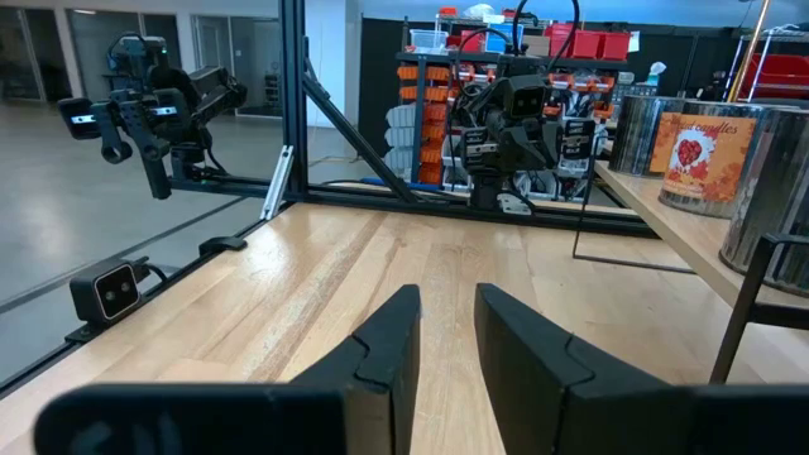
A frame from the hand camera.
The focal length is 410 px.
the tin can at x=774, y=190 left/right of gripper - right
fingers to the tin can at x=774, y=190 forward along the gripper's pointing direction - 0.106m
